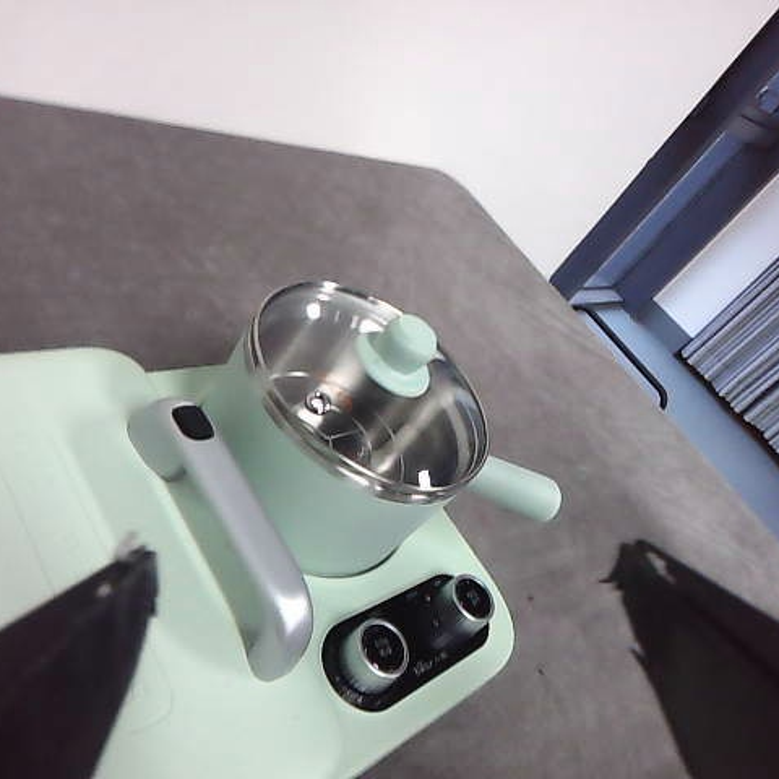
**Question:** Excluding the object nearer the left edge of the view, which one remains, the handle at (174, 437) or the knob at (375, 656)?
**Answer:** The knob

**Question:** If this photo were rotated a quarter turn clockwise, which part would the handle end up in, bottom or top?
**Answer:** Top

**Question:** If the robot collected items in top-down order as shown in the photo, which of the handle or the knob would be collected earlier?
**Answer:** The handle

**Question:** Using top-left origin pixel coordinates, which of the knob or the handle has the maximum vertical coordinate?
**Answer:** The knob

